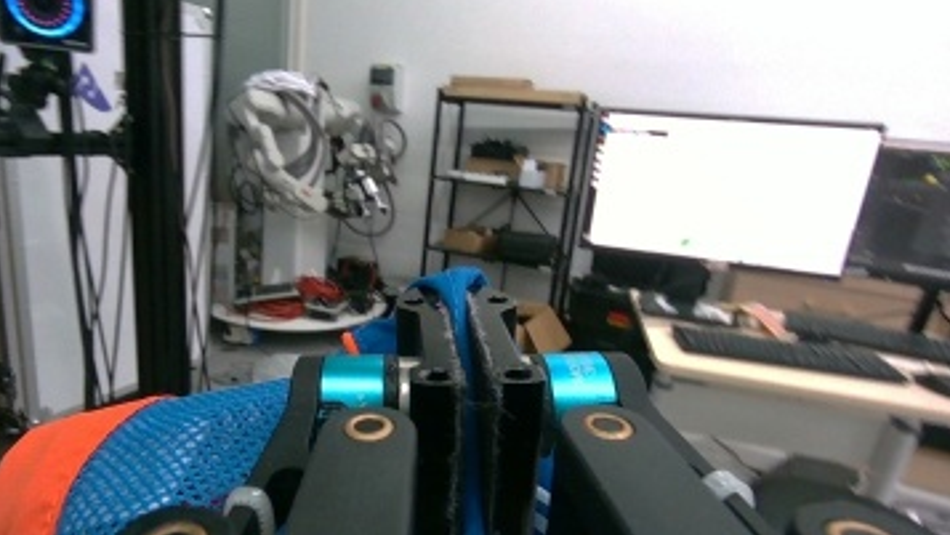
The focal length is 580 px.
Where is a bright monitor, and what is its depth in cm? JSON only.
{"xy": [717, 190], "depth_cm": 143.0}
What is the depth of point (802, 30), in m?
2.408
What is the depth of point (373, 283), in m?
3.291
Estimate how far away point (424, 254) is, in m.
3.156
